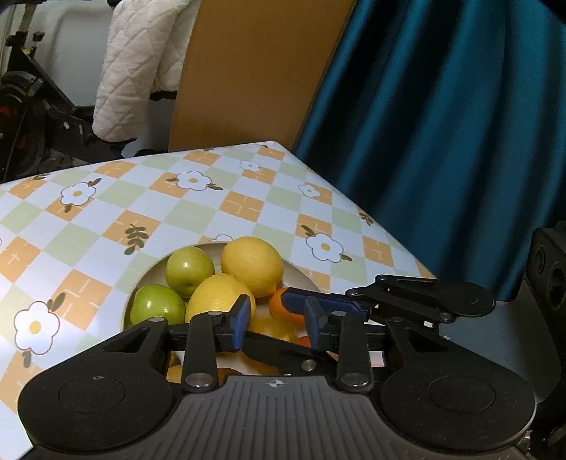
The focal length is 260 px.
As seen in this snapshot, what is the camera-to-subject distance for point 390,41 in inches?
16.33

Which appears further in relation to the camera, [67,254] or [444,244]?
[444,244]

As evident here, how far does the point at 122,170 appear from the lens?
359 millimetres

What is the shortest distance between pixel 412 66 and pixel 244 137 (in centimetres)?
42.6

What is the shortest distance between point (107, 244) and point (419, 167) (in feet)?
1.85

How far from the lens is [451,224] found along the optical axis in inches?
17.71

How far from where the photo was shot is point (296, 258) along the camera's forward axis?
1.100ft

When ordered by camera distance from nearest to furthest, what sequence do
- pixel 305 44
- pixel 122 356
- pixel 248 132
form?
1. pixel 122 356
2. pixel 305 44
3. pixel 248 132

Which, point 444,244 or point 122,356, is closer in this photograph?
point 122,356

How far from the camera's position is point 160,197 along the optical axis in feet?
1.12

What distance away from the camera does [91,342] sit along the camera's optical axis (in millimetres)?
178

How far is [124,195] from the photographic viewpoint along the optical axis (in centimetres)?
32.1

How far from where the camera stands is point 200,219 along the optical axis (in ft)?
1.09

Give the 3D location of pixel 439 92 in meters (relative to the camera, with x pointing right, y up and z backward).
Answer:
(0.328, 0.298, -0.400)

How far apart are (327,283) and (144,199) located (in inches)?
10.52

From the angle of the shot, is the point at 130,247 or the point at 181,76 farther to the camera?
the point at 181,76

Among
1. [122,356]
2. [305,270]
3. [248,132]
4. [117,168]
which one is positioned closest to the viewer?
[122,356]

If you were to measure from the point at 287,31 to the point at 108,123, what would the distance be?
531mm

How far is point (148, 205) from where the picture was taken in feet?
1.06

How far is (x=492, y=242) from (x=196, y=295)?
1.504 feet

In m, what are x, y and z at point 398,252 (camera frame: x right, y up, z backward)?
(0.206, -0.022, -0.421)

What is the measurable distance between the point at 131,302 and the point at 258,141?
528mm

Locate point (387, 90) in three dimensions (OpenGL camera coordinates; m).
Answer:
(0.227, 0.308, -0.451)
